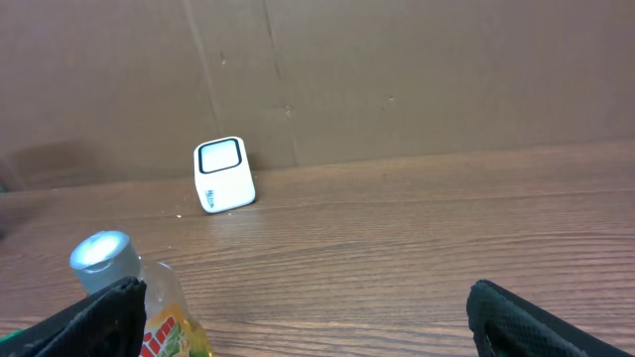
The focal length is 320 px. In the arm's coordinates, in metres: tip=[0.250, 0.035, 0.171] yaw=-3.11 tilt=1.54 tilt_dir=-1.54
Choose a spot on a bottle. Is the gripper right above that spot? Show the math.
Bottle: at (106, 261)
Where the gripper would land: below the picture
Gap right in the picture ≈ -0.123 m
Gap up in the picture ≈ 0.068 m
Picture right, in the arm's axes = (cos(yaw), sin(yaw)) = (cos(-3.11), sin(-3.11)) = (-1.000, -0.032)
Picture up, in the arm's axes = (-sin(yaw), cos(yaw)) = (0.032, -1.000)
Move = gap right × picture right + gap up × picture up = -0.123 × (-1.000, -0.032) + 0.068 × (0.032, -1.000) = (0.125, -0.064) m
Goal = tip + move = (0.250, 0.035) + (0.125, -0.064) = (0.375, -0.029) m
Distance to move = √(0.125² + (-0.064)²) = 0.140 m
Lined up (within 0.02 m)? 0.140 ≥ 0.02, so no
